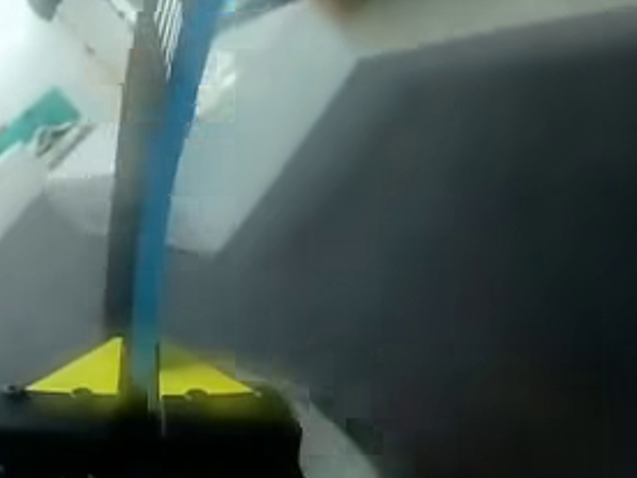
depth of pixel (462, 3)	2315 millimetres
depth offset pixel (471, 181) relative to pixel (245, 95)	-115 millimetres
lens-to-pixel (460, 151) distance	340 millimetres
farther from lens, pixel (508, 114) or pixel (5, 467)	pixel (508, 114)
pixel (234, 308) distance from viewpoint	357 millimetres
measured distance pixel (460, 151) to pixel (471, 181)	36 millimetres
